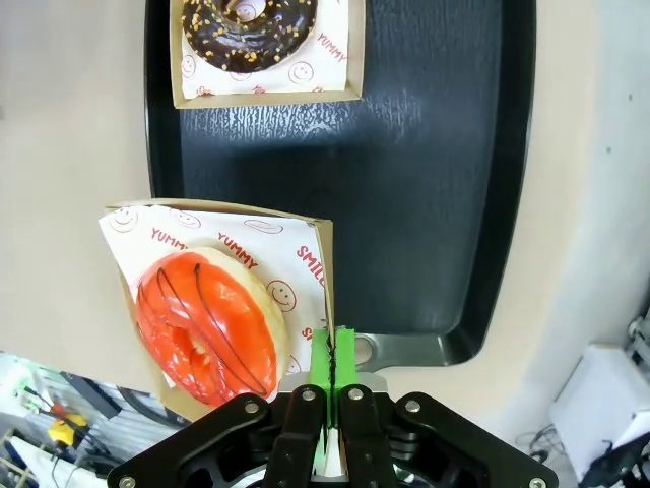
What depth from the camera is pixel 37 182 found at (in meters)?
0.30

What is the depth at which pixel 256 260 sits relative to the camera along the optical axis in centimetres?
15.7

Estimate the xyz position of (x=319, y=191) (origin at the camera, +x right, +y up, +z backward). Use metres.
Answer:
(-0.005, 0.048, -0.287)

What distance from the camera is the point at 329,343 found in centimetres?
14.2

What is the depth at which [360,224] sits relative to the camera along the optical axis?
0.974 ft

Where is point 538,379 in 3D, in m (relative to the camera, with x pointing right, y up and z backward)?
(1.039, -0.621, -1.524)

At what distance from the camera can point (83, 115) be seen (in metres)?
0.27

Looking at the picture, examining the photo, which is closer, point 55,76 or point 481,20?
point 481,20

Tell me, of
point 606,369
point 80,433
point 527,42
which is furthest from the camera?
point 606,369

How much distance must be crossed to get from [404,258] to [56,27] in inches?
15.60

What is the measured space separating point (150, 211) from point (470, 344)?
29.3 cm

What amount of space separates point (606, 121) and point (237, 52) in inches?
55.38

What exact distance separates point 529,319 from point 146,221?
354mm

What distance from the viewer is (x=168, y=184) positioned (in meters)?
0.28

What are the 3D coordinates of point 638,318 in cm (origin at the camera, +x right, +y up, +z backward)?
(157.0, -33.3, -135.7)

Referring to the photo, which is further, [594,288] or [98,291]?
[594,288]

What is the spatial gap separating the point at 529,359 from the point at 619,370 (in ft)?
4.97

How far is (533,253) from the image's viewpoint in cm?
30.6

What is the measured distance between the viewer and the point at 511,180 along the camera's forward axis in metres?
0.26

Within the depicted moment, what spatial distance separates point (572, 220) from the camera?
0.29 metres

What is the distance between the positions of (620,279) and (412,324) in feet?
5.09

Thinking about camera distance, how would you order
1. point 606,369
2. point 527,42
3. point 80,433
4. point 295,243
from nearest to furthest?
point 295,243, point 527,42, point 80,433, point 606,369
